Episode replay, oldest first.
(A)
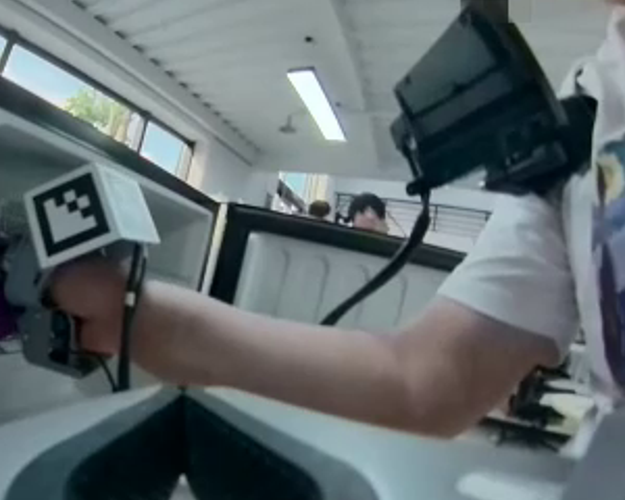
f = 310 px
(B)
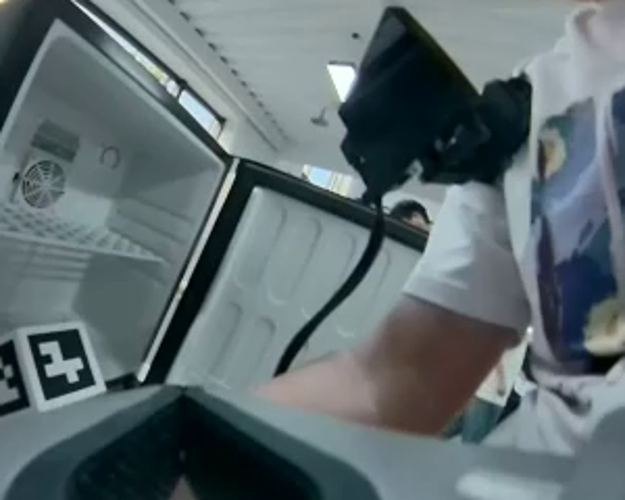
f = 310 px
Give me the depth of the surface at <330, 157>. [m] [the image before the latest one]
4.131 metres from the camera.

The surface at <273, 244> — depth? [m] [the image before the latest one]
0.457 metres or so.

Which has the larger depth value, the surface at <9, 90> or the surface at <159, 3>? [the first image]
The surface at <159, 3> is deeper.

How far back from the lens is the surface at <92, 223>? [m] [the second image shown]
Somewhere near 0.466 metres.

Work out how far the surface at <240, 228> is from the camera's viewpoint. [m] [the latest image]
Approximately 0.476 metres.

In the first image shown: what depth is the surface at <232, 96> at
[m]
It's roughly 2.968 metres from the lens.

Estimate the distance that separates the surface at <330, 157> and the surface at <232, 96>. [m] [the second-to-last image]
I get 1.582 metres.

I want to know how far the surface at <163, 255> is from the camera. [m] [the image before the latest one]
Approximately 0.442 metres.

